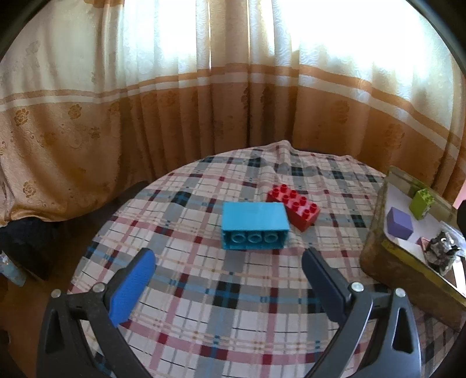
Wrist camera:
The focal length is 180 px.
Q: How much is the width of the blue brick at (250,225) (cm)?
A: 6.3 centimetres
Q: What's the depth of the blue brick at (250,225) in this frame (cm)?
A: 16.1 centimetres
